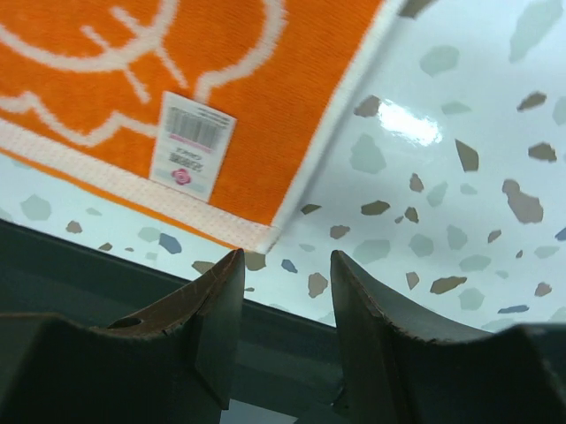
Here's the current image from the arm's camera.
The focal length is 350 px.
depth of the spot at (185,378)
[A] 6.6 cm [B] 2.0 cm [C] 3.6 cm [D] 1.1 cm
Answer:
A
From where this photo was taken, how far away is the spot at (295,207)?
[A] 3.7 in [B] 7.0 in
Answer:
B
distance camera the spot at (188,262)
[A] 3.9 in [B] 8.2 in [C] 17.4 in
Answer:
B
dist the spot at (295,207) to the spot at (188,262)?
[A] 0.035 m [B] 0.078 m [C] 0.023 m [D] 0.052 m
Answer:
B
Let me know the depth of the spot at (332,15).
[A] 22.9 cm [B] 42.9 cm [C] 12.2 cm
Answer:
C
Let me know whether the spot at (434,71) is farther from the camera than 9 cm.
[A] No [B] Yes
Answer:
B
